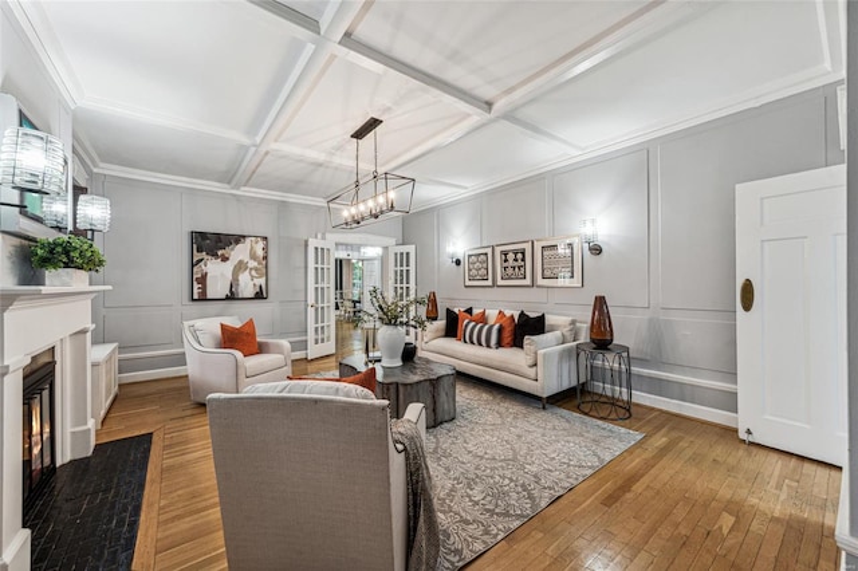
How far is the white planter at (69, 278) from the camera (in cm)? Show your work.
Endpoints: (44, 277), (90, 277)
True span ≈ 25.3 cm
Span in pixels = 90 − 44 = 46 px
Focal length ≈ 360 px
Distance = focal length × true span ÷ span in pixels = 360 × 25.3 ÷ 46 = 198.0 cm
